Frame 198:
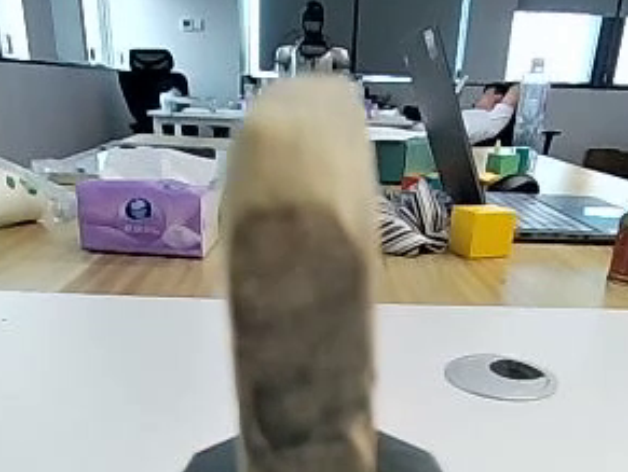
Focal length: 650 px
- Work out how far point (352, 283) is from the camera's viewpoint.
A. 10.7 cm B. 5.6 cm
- B. 5.6 cm
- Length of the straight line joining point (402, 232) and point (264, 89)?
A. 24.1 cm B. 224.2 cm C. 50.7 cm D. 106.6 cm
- C. 50.7 cm
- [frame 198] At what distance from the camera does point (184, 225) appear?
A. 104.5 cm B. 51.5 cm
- B. 51.5 cm
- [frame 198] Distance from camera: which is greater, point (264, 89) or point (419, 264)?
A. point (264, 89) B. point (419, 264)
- B. point (419, 264)
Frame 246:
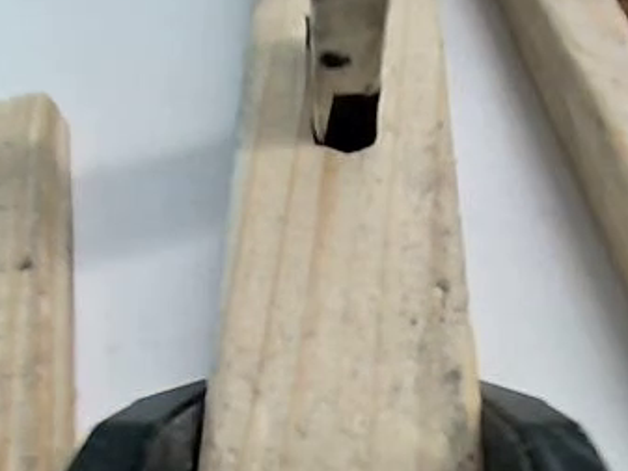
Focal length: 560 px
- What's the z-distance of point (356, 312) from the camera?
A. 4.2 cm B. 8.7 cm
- B. 8.7 cm
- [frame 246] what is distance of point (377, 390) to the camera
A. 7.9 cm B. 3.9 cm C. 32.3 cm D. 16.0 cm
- A. 7.9 cm
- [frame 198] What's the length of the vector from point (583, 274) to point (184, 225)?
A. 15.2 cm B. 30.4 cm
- B. 30.4 cm
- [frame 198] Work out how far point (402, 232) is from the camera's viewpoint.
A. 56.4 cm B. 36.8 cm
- A. 56.4 cm
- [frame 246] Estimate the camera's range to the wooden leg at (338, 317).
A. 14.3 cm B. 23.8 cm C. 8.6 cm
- C. 8.6 cm
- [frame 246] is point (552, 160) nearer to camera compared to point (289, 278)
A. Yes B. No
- B. No
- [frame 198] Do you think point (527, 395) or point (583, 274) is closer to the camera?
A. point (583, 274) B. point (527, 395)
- B. point (527, 395)
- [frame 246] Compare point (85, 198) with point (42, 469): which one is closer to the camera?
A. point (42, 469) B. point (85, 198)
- A. point (42, 469)
